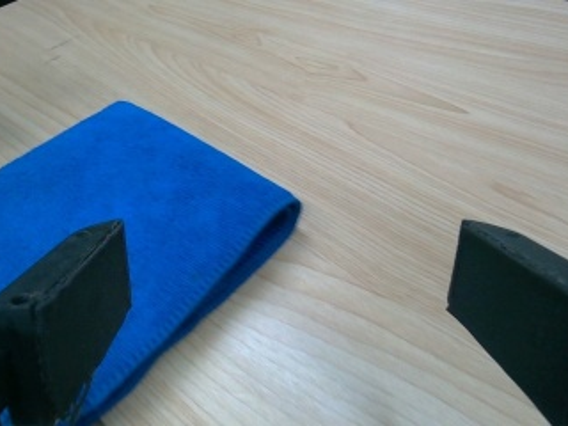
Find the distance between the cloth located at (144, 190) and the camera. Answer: 7.8 inches
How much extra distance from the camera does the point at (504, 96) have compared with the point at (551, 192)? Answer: 2.1 inches
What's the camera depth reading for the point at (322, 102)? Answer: 10.6 inches
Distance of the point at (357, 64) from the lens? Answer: 11.6 inches
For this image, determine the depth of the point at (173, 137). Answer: 8.6 inches
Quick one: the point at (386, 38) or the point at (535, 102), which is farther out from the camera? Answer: The point at (386, 38)
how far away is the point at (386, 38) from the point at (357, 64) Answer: 1.8 inches
